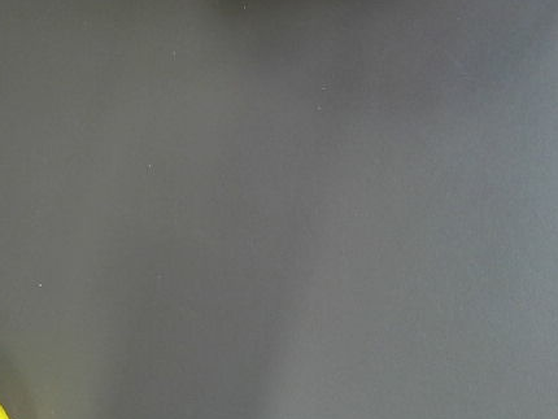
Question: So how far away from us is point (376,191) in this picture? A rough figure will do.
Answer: ~0.34 m

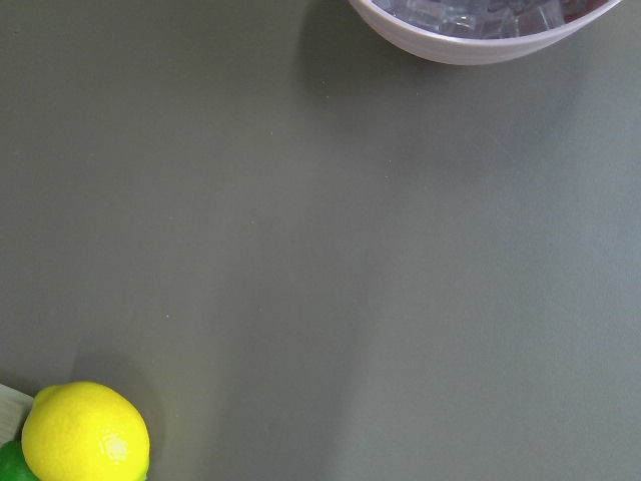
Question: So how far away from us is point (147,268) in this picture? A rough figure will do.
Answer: ~0.36 m

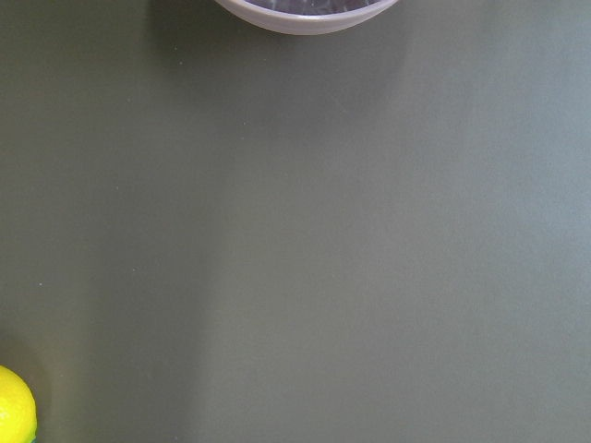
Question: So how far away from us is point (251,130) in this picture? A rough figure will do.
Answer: ~0.34 m

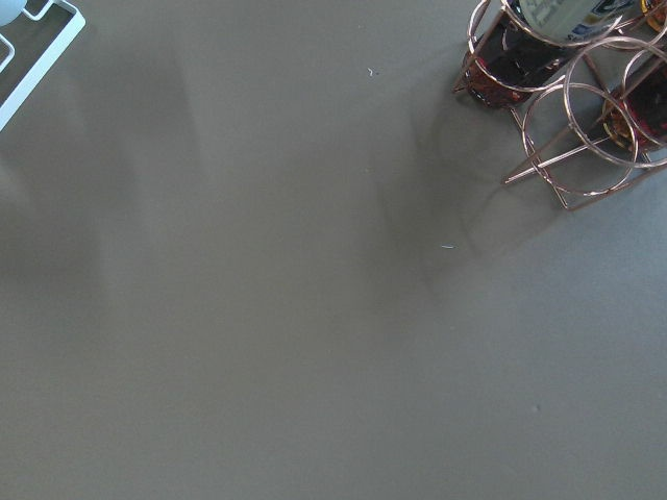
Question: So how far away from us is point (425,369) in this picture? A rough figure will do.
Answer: ~0.37 m

